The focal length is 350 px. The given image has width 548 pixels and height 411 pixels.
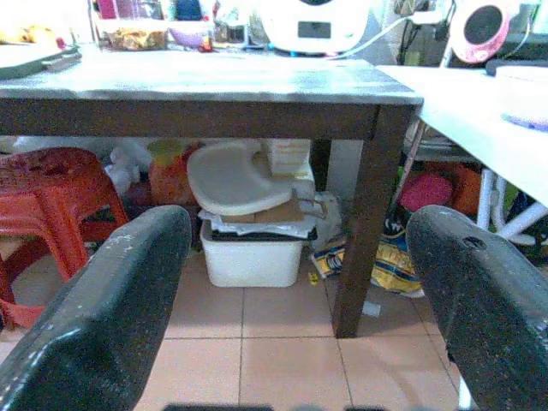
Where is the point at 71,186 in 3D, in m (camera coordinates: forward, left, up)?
(0.812, 0.482, 0.045)

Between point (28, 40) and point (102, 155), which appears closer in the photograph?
point (28, 40)

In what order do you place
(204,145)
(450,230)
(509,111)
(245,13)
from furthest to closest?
(204,145) > (245,13) > (509,111) > (450,230)

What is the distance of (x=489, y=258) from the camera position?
0.07 metres

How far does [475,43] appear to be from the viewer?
834mm

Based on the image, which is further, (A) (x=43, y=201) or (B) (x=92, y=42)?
(B) (x=92, y=42)

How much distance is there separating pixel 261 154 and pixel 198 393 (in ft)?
2.66

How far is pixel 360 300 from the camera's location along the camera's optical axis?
2.996ft

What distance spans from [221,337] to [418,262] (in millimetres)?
986

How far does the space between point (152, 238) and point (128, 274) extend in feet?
0.04

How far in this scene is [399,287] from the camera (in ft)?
3.19

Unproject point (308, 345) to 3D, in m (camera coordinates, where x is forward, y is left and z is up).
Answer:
(0.980, -0.090, -0.396)

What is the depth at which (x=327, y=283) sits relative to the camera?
3.905 ft

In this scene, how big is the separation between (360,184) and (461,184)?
573mm

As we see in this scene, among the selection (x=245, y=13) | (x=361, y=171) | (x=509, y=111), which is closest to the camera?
(x=509, y=111)

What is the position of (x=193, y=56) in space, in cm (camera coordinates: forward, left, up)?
(85.7, 20.5, 36.8)

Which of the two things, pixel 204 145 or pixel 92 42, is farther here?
pixel 204 145

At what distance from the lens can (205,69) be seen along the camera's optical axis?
2.372 ft

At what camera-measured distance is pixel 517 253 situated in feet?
0.24

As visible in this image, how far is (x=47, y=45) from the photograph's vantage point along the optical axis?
0.82m

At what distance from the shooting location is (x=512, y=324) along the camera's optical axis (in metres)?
0.06

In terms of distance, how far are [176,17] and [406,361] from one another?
1.22m

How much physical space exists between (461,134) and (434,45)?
0.72m
